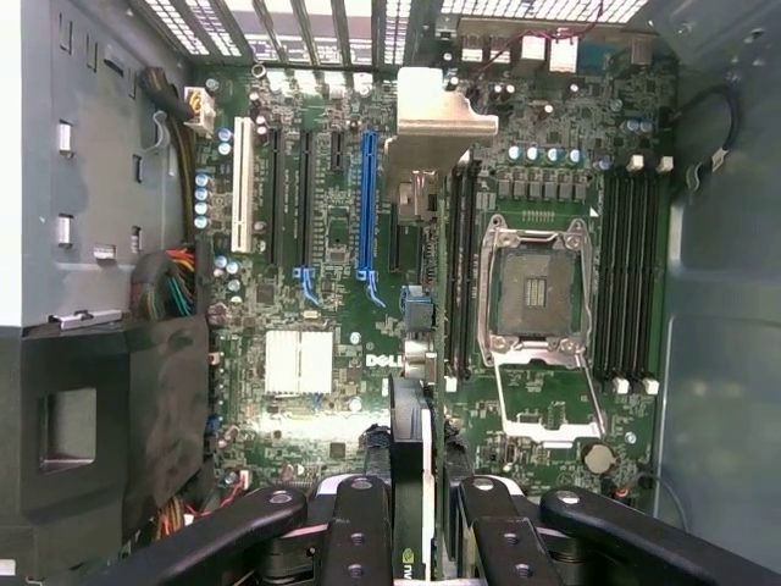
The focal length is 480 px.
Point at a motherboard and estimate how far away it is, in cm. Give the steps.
Position in the image: (538, 243)
Edges: (213, 266), (663, 276)
Size in the image = √((663 - 213)² + (276 - 266)²) = 450 px
Real size ≈ 30.5 cm
Depth = focal length · real size / size in the image = 480 · 30.5 / 450 = 32.5 cm
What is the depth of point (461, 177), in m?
0.32
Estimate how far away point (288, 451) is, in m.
0.33
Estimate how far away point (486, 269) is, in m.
0.32
